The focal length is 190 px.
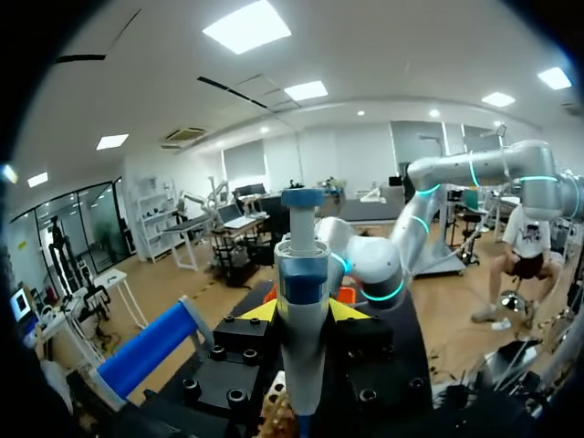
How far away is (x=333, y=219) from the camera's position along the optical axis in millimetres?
440

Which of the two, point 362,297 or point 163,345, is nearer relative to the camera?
point 163,345

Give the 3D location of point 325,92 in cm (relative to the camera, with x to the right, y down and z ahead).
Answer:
(39.2, -219.3, 256.1)

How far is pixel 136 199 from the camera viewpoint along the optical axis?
3.141m

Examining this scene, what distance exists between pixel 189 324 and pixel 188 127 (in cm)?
397.5

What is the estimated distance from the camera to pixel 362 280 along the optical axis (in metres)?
0.339

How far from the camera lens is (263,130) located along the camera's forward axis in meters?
4.308

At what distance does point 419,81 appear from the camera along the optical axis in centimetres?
190.7

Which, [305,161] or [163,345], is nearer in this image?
[163,345]

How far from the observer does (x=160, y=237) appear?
3.694m

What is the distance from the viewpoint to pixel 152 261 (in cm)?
340.5

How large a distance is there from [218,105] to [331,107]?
81.67 inches

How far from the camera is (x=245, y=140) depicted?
510.9 centimetres

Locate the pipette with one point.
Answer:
(303, 275)

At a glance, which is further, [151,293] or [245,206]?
[245,206]

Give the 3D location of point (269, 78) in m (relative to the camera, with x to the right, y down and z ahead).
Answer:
(-0.415, -1.973, 1.977)

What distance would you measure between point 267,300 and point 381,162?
16.368 ft

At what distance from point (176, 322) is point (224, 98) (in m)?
3.020
